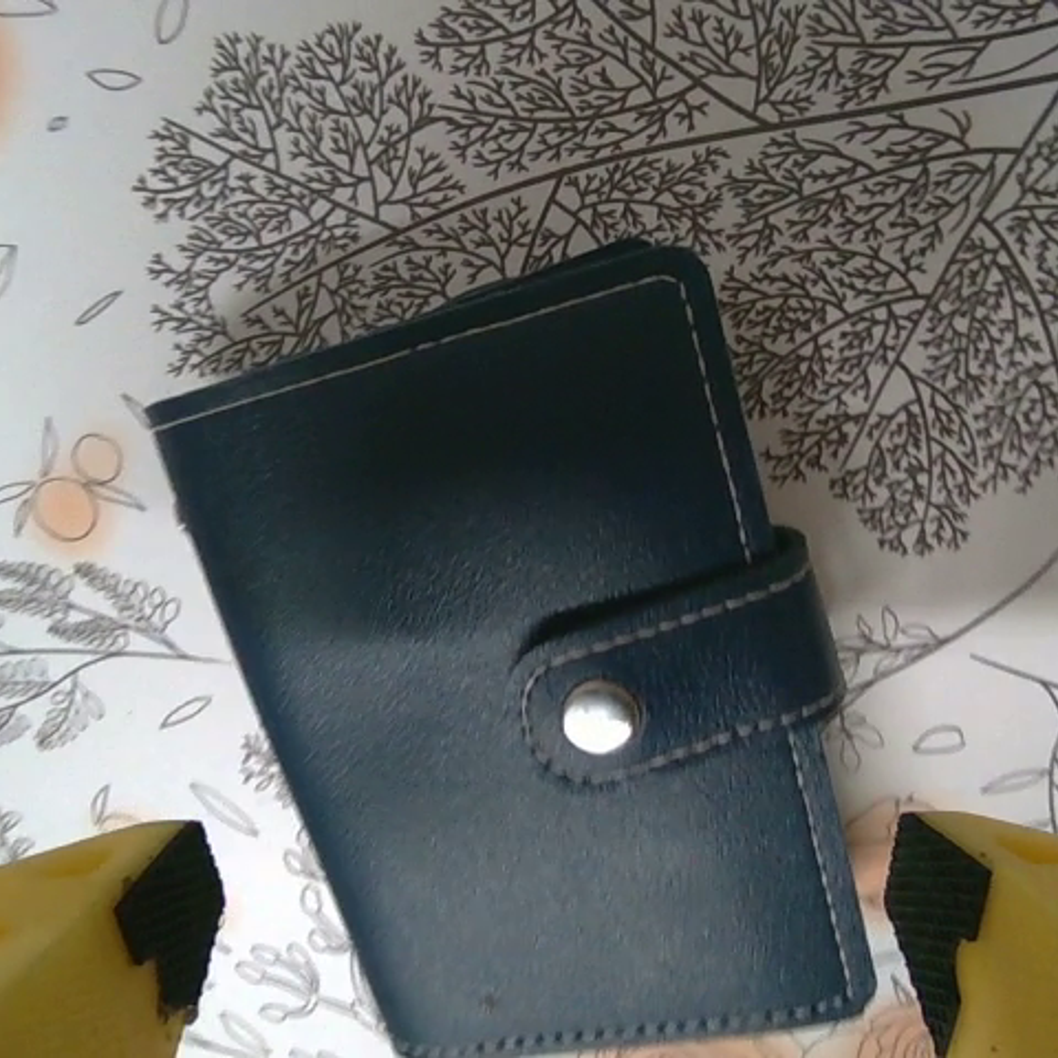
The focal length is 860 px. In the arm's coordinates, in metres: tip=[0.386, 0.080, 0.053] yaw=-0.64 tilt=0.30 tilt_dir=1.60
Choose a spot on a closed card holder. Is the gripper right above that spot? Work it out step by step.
Closed card holder: at (492, 662)
Spot straight below the gripper: (578, 780)
Offset right in the picture: about -0.011 m
Offset up in the picture: about 0.014 m
Picture right, in the arm's axes = (cos(yaw), sin(yaw)) = (cos(-0.64), sin(-0.64)) = (0.802, -0.597)
Picture up, in the arm's axes = (-sin(yaw), cos(yaw)) = (0.597, 0.802)
Move = offset right * picture right + offset up * picture up = -0.011 * (0.802, -0.597) + 0.014 * (0.597, 0.802) = (0.000, 0.018) m
Target = tip + move = (0.386, 0.080) + (0.000, 0.018) = (0.386, 0.098) m
Distance to move = sqrt(0.000^2 + 0.018^2) = 0.018 m
Lined up (within 0.02 m)? 0.018 < 0.02, so yes
